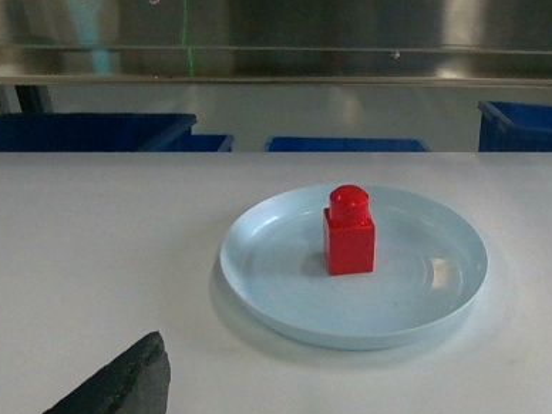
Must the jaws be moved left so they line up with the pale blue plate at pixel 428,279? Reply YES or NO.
NO.
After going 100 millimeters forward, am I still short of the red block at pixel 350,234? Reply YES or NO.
YES.
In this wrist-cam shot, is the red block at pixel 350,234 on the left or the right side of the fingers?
Left.
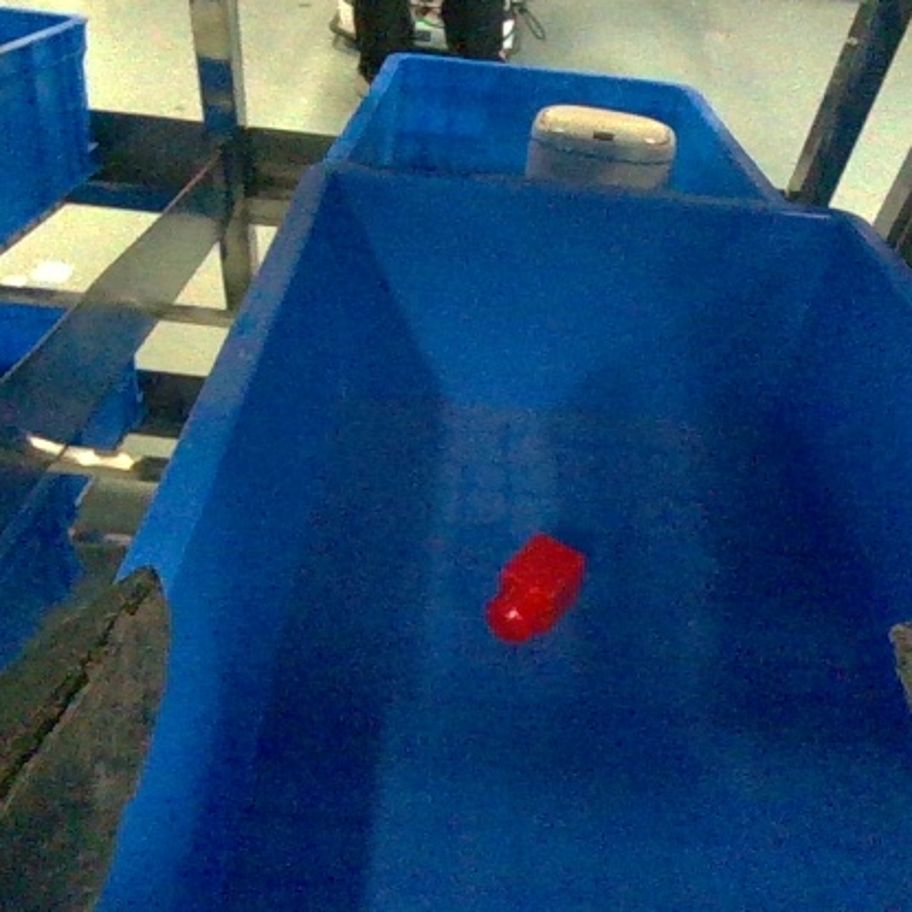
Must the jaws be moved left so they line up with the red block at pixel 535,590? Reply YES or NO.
NO.
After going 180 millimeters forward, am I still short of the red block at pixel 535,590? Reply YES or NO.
YES.
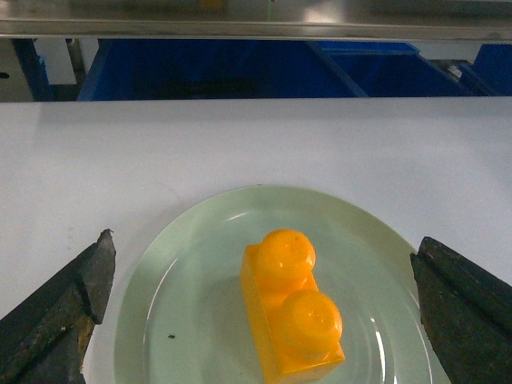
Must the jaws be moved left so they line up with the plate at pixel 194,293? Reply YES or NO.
YES.
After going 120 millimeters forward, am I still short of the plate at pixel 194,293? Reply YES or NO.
NO.
